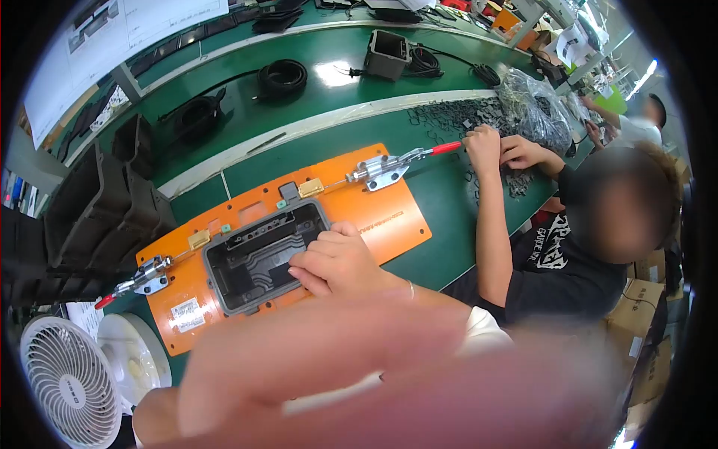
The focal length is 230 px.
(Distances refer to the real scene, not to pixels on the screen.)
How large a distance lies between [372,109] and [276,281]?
0.424 meters

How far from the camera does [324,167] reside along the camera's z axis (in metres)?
0.329

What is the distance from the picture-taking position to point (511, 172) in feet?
1.687

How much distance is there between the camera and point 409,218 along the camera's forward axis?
0.349m

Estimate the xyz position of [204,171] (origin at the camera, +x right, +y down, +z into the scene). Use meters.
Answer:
(-0.284, -0.130, 0.382)

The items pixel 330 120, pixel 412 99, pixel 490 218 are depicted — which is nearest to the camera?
pixel 490 218

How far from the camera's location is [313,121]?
0.438 m

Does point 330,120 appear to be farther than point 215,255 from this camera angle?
Yes

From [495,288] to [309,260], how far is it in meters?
0.386

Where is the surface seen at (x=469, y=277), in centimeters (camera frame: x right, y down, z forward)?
(38.8, 13.0, 65.0)

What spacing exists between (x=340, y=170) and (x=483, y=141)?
0.307 metres

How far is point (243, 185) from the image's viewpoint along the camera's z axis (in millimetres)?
405

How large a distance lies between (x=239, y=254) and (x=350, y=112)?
37.6cm

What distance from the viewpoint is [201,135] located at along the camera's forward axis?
38.8 cm

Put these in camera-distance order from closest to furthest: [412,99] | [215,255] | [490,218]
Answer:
[215,255]
[490,218]
[412,99]

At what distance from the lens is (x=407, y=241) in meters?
0.338

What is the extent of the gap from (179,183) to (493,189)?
2.092ft

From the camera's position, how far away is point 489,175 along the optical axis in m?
0.392

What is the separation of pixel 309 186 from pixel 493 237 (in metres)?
0.368

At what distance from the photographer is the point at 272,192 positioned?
0.967 ft

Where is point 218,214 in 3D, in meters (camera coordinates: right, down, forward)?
(-0.177, -0.031, 0.280)
